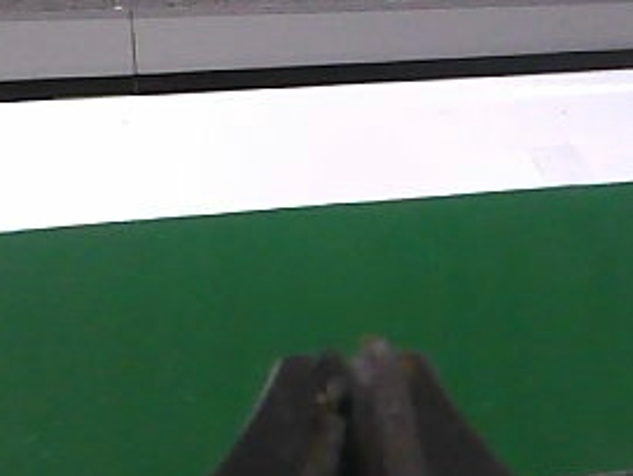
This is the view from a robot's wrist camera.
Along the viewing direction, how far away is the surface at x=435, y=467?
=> 93 mm
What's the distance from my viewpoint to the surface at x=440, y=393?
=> 107 mm
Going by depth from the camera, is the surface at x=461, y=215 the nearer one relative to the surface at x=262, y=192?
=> Yes
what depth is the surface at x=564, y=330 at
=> 419 mm
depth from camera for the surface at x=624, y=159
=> 620 mm
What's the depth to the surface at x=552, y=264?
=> 447 mm
